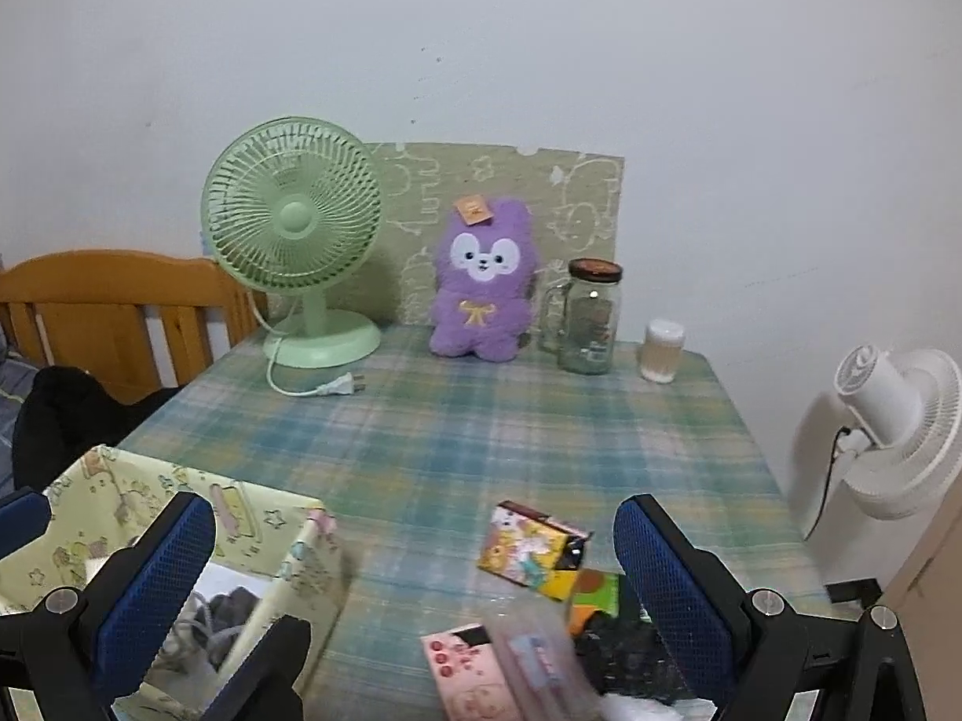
Query: What's the distance between the colourful pack seen at (532,547) and the white cloth seen at (641,719) in millimeters? Use a full sentence.
Result: As the crow flies, the colourful pack to the white cloth is 147 millimeters.
Query: Can I get the width of the purple plush toy in millimeters? Use a full sentence.
Result: The real-world width of the purple plush toy is close to 130 millimeters.
Query: In terms of depth, which comes first from the camera: the purple plush toy or the colourful pack? Use a full sentence.
Result: Between the colourful pack and the purple plush toy, the nearer to the camera turns out to be the colourful pack.
Query: If you measured the purple plush toy with a tape, what would you get along its longest side in millimeters? Use a full sentence.
Result: The physical length of the purple plush toy comes to roughly 200 millimeters.
Query: What distance is the pink packet from the camera at in millimeters? Use a full sentence.
Result: The pink packet lies at roughly 237 millimeters from the camera.
Query: Please report the distance between the lens and the white cloth. [millimeters] Use a full sentence.
Result: The white cloth lies at roughly 196 millimeters from the camera.
